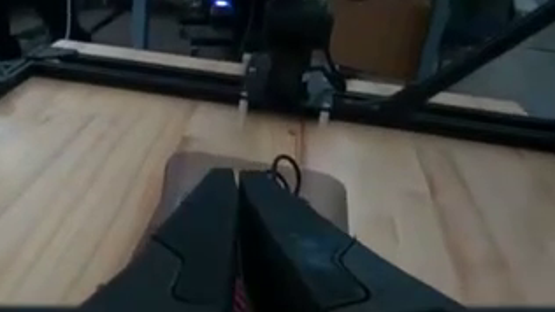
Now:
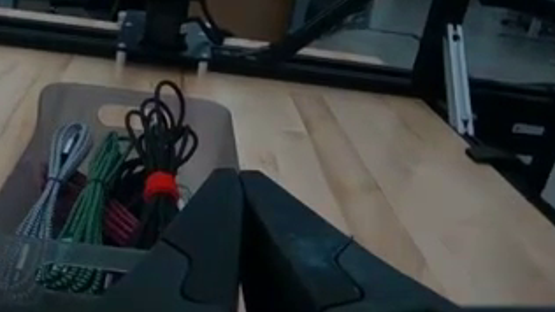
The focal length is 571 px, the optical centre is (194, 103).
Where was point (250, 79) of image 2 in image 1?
[373, 129]
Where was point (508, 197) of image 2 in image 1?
out of view
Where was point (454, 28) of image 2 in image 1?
out of view
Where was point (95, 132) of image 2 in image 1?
hidden
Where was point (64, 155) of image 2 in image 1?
hidden
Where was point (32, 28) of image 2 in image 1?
[162, 73]
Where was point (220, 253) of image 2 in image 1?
on the gripper
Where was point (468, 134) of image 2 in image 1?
out of view
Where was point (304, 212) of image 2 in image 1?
on the gripper
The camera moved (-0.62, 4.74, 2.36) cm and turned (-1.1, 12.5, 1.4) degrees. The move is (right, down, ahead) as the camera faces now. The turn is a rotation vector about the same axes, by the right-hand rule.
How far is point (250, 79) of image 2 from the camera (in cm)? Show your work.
Match in image 1: (373, 129)
Lens distortion: small
With the camera's turn undone = (373, 129) rotated by (1.1, -12.5, -1.4) degrees = (243, 114)
Shift in y = 114 − 79 = 35 px
Pixels from centre = 114 − 103 = 11 px
Depth = (focal length × move down − pixels from centre × move ahead) ÷ shift = (571 × 4.74 − 11 × 2.36) ÷ 35 = (2706.54 − 25.96) ÷ 35 = 2680.58 ÷ 35 = 76.6 cm
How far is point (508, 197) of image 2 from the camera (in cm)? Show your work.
Match in image 1: out of view, so can't triangulate
Estimated depth ≈ 54.2 cm
